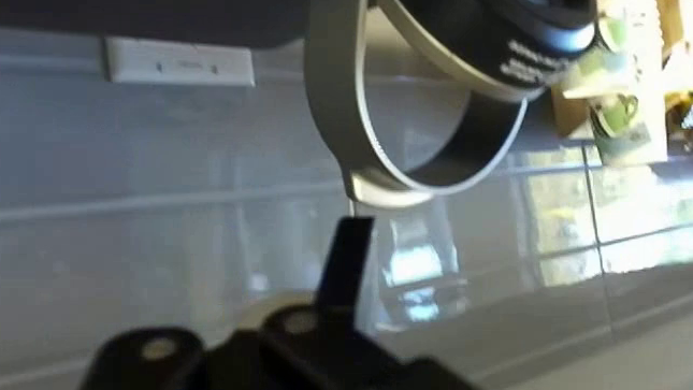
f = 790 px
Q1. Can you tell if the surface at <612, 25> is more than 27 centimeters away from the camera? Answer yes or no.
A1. Yes.

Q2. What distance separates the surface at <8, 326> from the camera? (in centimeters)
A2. 52.7 centimeters.

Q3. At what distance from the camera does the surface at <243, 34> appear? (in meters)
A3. 0.486 meters.

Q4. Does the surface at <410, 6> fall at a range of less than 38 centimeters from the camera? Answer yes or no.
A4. Yes.

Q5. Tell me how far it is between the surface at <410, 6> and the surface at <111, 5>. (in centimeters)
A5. 17.9 centimeters.

